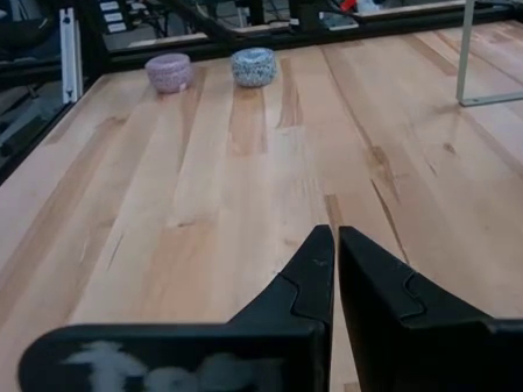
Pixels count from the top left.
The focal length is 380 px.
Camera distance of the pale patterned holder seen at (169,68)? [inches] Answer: ~20 in
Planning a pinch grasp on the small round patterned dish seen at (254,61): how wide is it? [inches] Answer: ~2 in
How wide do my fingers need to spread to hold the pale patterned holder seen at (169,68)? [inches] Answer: ~2 in
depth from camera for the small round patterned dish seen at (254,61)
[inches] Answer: ~20 in
